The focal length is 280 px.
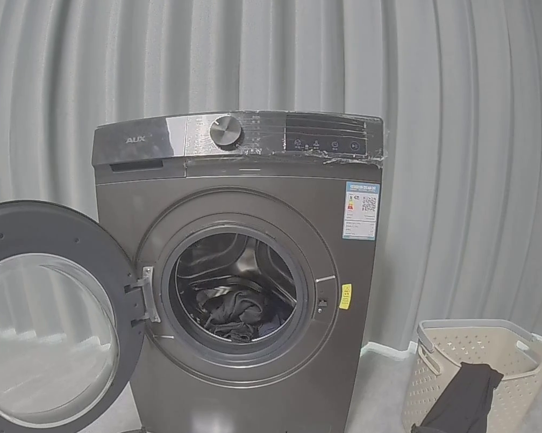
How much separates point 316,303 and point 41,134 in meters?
1.325

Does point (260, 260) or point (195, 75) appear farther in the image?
point (195, 75)

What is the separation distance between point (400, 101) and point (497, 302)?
1061 millimetres

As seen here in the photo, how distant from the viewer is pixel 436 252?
43.90 inches

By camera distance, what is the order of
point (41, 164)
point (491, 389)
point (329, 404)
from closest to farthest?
point (491, 389) → point (329, 404) → point (41, 164)

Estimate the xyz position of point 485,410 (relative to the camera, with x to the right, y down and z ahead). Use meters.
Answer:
(0.500, 0.407, 0.429)

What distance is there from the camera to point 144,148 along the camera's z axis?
544mm

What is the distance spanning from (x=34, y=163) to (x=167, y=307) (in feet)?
3.525

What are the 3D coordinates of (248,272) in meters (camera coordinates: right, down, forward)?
(-0.072, 0.172, 0.851)

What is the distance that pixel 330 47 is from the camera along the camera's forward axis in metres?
1.010

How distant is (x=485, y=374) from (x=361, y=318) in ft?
1.039

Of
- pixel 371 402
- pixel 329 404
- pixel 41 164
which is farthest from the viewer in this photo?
pixel 41 164

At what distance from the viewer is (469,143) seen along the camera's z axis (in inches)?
40.55

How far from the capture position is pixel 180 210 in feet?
1.864

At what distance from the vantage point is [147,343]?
58.9 centimetres

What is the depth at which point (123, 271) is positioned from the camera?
0.515 meters

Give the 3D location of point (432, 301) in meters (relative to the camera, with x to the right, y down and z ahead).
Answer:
(0.740, 0.356, 1.120)

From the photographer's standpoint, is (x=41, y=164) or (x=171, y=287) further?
(x=41, y=164)

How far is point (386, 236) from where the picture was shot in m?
1.158

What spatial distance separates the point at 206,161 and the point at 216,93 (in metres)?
0.611

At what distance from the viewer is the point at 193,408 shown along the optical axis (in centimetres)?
60.1

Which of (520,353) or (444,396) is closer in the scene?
(444,396)

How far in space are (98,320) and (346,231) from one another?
0.502m
